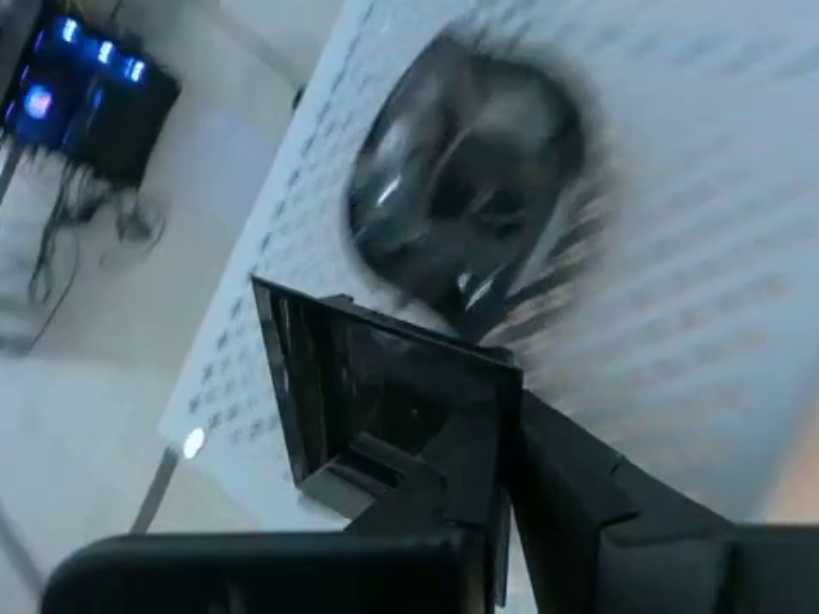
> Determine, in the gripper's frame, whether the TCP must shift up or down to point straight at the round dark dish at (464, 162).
Up.
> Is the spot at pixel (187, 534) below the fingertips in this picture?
Yes.
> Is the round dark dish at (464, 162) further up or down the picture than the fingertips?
Up.
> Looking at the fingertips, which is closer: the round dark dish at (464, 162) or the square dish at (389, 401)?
The square dish.
